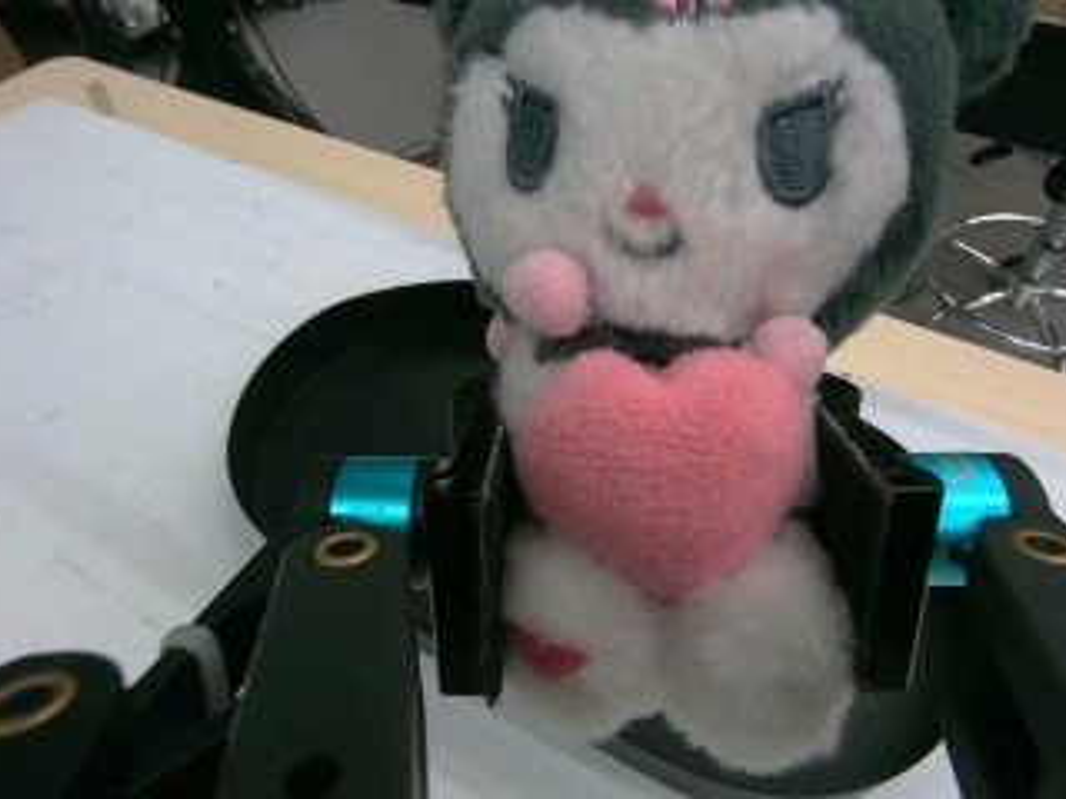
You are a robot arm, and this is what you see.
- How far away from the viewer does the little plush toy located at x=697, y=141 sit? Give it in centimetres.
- approximately 6.4 cm
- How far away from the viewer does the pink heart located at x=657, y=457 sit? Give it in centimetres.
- approximately 6.5 cm
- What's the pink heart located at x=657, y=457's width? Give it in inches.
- approximately 1.1 in
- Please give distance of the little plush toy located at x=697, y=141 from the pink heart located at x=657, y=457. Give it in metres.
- approximately 0.028 m
